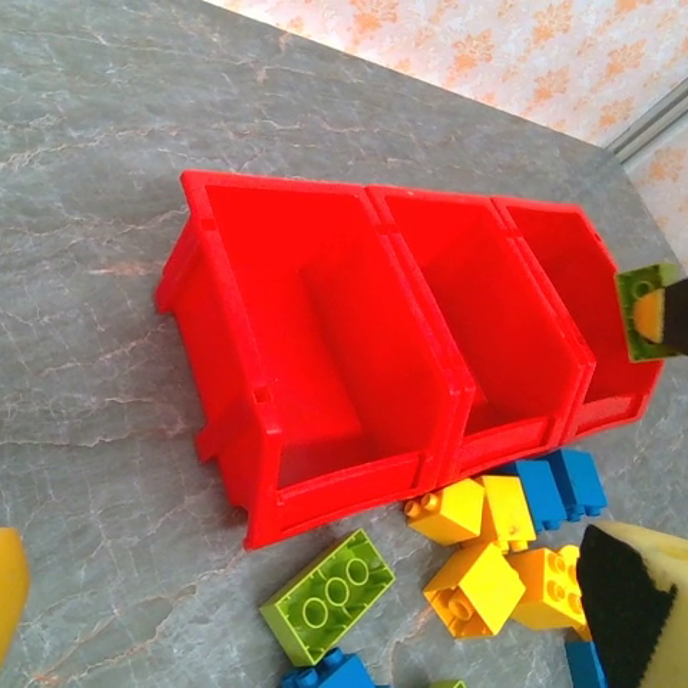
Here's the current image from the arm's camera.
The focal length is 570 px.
**Question:** If the blue brick located at (535, 473) were removed, would the number of items to the right of the gripper, from the camera's view, go down?
**Answer:** Yes

**Question:** If the green brick located at (321, 602) were pushed directly away from the blue brick located at (535, 473), would it move to the left or right in the image?
**Answer:** Left

**Question:** Which would be the incorrect pick if the instruction was 'take the one on the right in this view', the green brick located at (321, 602) or the orange-yellow brick located at (475, 594)?
**Answer:** The green brick

